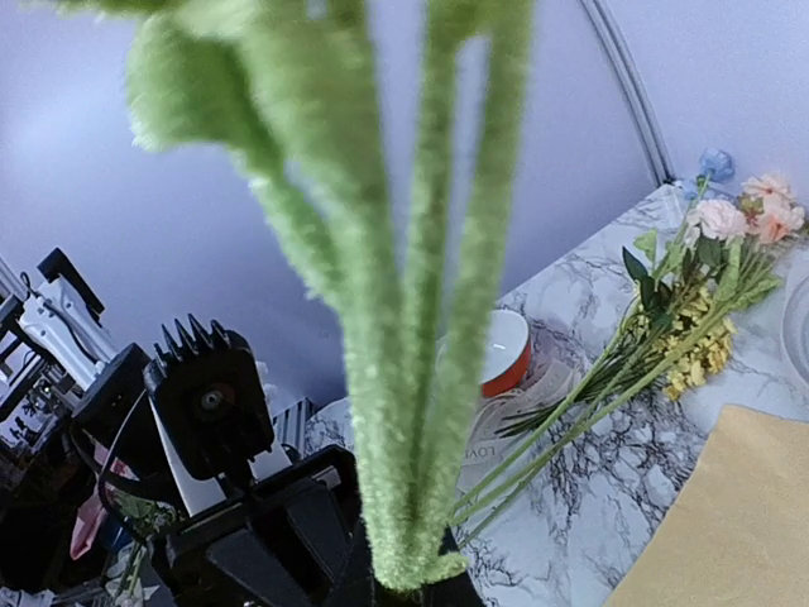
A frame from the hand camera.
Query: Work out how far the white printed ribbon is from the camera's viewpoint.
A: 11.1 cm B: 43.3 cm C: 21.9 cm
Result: B
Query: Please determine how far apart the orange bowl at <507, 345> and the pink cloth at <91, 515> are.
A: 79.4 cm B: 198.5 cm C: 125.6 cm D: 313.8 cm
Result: A
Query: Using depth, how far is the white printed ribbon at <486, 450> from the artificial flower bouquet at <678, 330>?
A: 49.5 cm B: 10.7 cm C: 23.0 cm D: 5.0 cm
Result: C
